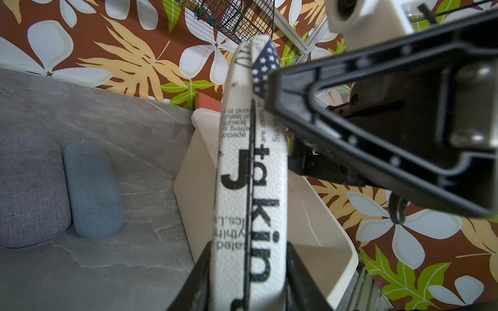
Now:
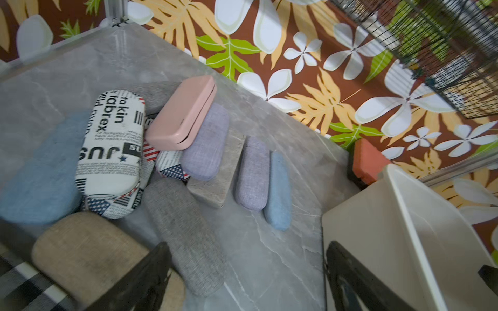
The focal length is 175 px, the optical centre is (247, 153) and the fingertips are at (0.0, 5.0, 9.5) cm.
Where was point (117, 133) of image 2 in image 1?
out of view
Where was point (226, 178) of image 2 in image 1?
out of view
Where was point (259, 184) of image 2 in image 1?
[41, 202]
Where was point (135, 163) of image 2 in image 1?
out of view
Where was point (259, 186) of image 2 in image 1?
[42, 204]
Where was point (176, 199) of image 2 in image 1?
out of view
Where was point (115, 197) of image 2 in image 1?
out of view
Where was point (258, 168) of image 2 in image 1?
[33, 179]
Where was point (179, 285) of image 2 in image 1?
out of view
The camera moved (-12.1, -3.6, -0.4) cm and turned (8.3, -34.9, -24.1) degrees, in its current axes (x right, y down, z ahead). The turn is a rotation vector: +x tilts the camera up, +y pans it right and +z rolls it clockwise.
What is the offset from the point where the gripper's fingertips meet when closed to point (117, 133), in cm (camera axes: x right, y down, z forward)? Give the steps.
In image 1: out of view, so can't triangulate
Depth ≈ 22.2 cm
Right of the camera = (x - centre x) · depth / focal length = (117 - 247) · 22.2 / 175 = -16.5 cm
Down from the camera = (y - centre y) · depth / focal length = (133 - 153) · 22.2 / 175 = -2.5 cm
Offset = (right, down, depth) - fingertips = (-16.5, -2.5, 22.2) - (0.0, 5.0, 9.5) = (-16.5, -7.5, 12.7) cm
Between the fingers? no
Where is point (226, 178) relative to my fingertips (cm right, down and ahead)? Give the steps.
In image 1: out of view, so can't triangulate
Depth ≈ 30.3 cm
Right of the camera ≈ -3.7 cm
Down from the camera ≈ 4.1 cm
Offset = (right, down, depth) - fingertips = (-3.7, 4.1, 30.3) - (0.0, 5.0, 9.5) = (-3.7, -0.9, 20.8) cm
Between the fingers? no
